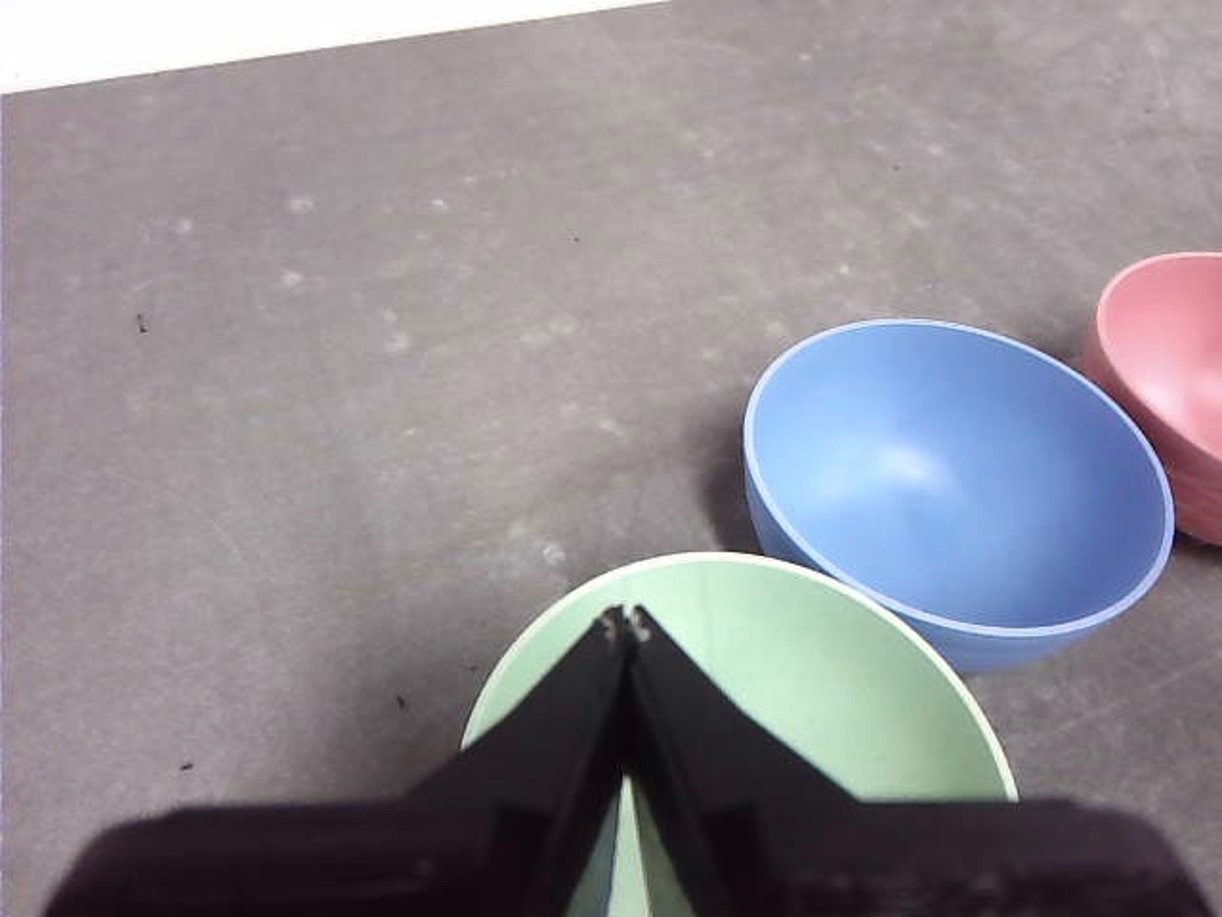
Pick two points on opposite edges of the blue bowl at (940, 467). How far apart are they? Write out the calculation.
Real size ≈ 14.7 cm
Opposite edges: (768, 369), (1140, 595)
Size in the image = sqrt((1140 - 768)^2 + (595 - 369)^2) = 435 px
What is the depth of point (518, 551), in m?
0.370
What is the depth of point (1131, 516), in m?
0.307
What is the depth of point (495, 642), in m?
0.341
